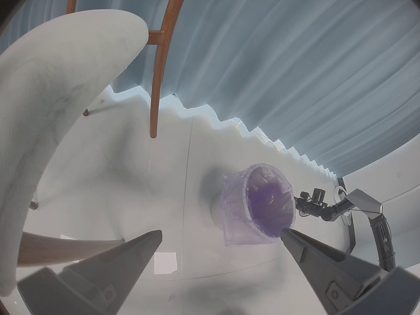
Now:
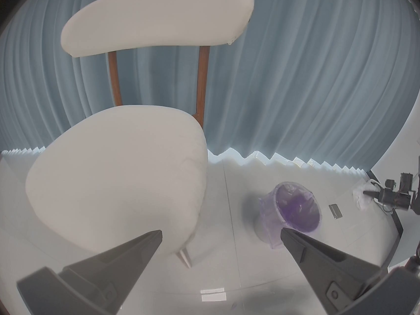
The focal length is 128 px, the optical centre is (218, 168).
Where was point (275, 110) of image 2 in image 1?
[274, 75]
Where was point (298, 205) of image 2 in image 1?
[270, 195]
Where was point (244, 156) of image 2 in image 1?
[221, 120]
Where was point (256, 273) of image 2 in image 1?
[202, 264]
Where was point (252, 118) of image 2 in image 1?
[244, 74]
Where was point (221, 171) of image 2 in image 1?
[188, 130]
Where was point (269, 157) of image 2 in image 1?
[250, 129]
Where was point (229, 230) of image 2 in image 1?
[179, 207]
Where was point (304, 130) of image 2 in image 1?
[298, 112]
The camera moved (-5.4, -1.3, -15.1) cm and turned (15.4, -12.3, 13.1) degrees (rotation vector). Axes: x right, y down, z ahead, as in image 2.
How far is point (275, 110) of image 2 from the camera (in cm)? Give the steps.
Same point in image 1: (274, 75)
Lens distortion: too large to triangulate
Depth ≈ 72.0 cm
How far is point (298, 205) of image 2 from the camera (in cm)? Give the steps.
Same point in image 1: (270, 195)
Lens distortion: too large to triangulate
Depth ≈ 50.8 cm
